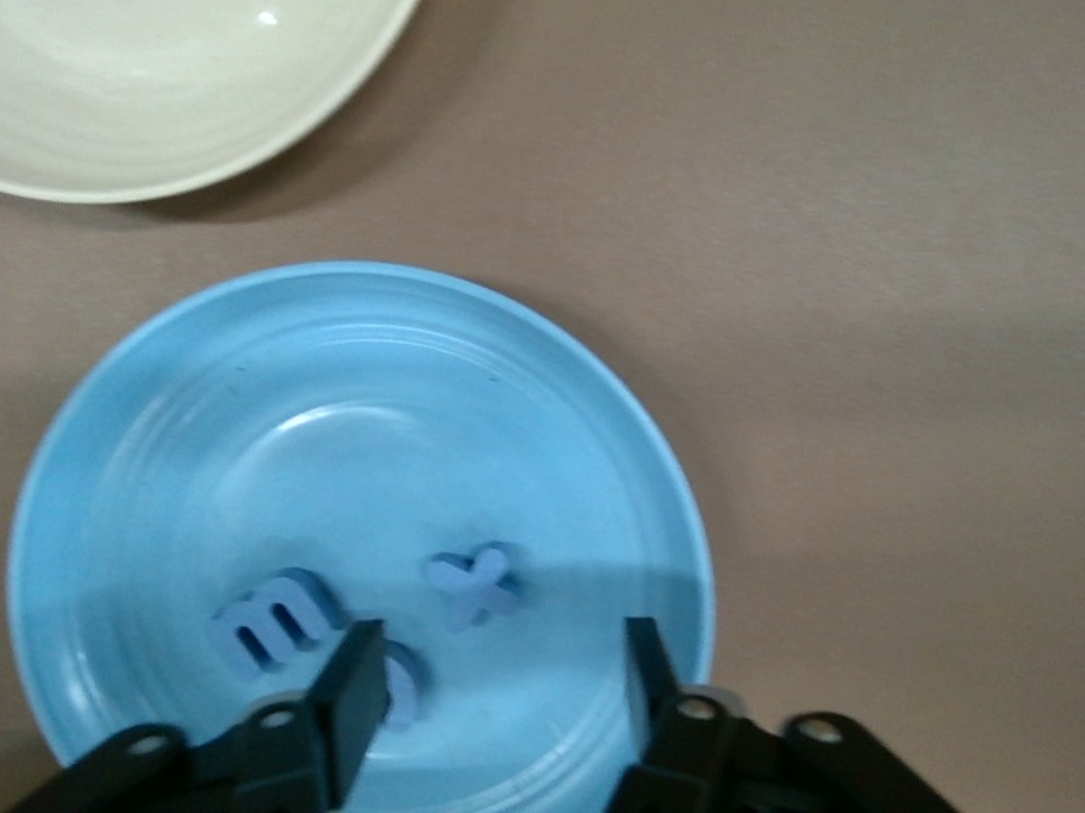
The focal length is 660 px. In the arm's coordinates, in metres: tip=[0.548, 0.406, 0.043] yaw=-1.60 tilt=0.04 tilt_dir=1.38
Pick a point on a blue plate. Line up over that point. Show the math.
Blue plate: pixel (153, 441)
Going straight down, the gripper lands at: (514, 593)
Offset right in the image: about -0.106 m
Offset up in the image: about 0.049 m
Image right, in the arm's axes = (cos(yaw), sin(yaw)) = (cos(-1.60), sin(-1.60)) = (-0.029, -1.000)
Image up, in the arm's axes = (-sin(yaw), cos(yaw)) = (1.000, -0.029)
Move = offset right * image right + offset up * image up = -0.106 * (-0.029, -1.000) + 0.049 * (1.000, -0.029) = (0.052, 0.105) m
Goal = tip + move = (0.548, 0.406) + (0.052, 0.105) = (0.600, 0.511) m
Length of the move = sqrt(0.052^2 + 0.105^2) = 0.117 m
Lined up before moving (within 0.02 m)? 0.117 >= 0.02, so no
